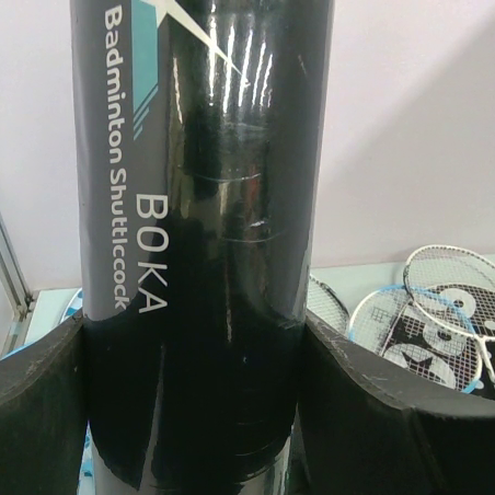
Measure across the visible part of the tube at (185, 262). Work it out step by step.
Actual span ≈ 5.8 cm
Edges: (82, 262), (308, 262)
Apparent span = 308 − 82 = 226 px
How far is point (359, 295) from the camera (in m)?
0.788
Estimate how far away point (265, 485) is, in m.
0.117
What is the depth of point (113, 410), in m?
0.112
